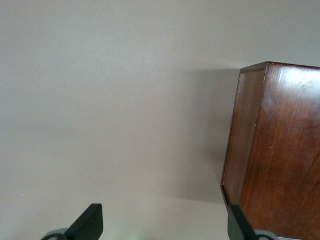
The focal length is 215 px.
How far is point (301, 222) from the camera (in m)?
0.433
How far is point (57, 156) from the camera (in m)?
0.659
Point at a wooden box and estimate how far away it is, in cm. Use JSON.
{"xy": [298, 155], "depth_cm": 40.2}
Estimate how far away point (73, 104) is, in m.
0.619
